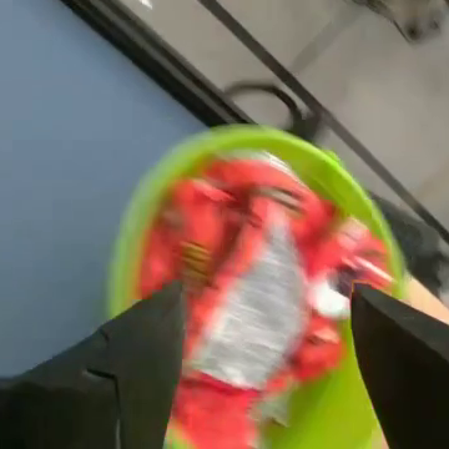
In your own frame, how far and which ways do you need to move to touch the lime green basket at (132, 237), in cm?
Answer:
left by 4.5cm, up by 0.4cm and forward by 3.1cm
